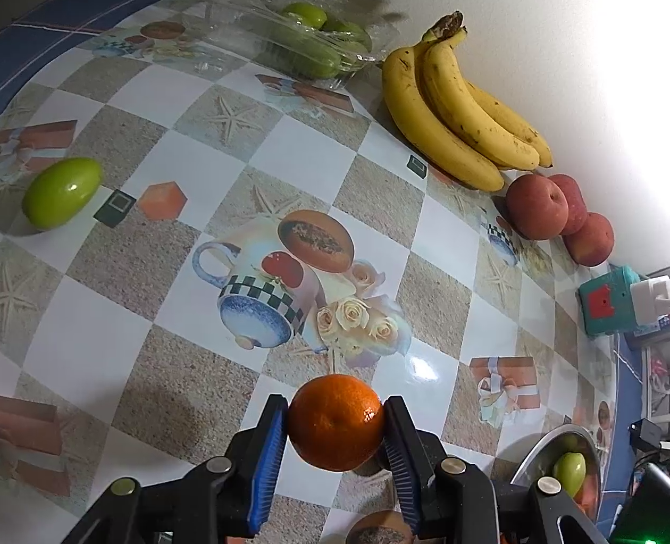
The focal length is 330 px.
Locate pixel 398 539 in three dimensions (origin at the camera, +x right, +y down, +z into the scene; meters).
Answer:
(0.044, 0.175, 0.160)

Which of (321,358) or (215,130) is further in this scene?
(215,130)

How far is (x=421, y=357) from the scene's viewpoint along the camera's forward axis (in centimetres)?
21.6

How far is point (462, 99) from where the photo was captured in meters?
0.255

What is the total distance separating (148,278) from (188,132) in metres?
0.114

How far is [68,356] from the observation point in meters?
0.130

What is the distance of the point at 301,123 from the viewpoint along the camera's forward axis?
0.247m

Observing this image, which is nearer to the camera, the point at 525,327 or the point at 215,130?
the point at 215,130

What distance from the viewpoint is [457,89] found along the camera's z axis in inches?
9.94

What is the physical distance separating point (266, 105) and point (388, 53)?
13.2cm

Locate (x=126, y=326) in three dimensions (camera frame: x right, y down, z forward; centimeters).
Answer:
(-11.4, 2.6, 15.1)

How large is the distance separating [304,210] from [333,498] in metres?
0.185

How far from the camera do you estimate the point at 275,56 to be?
0.902ft

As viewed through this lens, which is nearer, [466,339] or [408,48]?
[466,339]

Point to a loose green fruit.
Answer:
(60, 193)

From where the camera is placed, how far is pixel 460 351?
0.761 ft

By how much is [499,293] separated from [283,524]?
0.255 meters

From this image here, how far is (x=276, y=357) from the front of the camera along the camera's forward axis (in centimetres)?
17.8

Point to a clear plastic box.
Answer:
[284,34]
